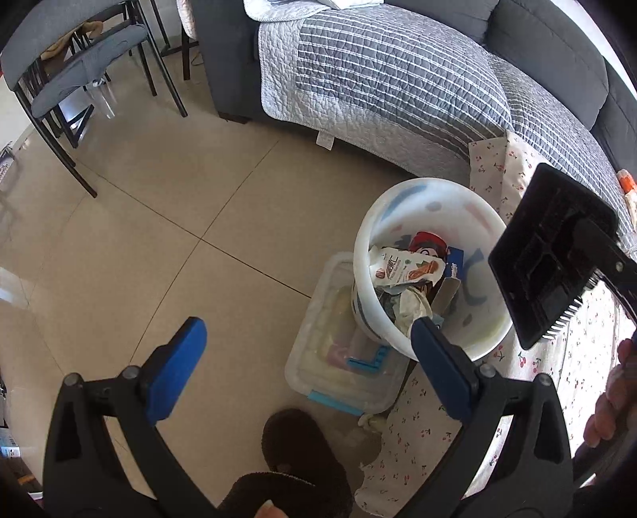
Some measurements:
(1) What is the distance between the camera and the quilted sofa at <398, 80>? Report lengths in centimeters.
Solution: 35 centimeters from the camera.
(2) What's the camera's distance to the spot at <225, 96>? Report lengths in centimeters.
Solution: It's about 60 centimeters away.
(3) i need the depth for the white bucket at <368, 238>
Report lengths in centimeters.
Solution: I'd estimate 21 centimeters.
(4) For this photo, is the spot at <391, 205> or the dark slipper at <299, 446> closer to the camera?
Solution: Looks like the spot at <391, 205>.
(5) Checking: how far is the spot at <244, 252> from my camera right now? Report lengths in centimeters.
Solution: Close to 53 centimeters.
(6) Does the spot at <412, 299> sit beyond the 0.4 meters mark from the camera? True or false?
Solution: False
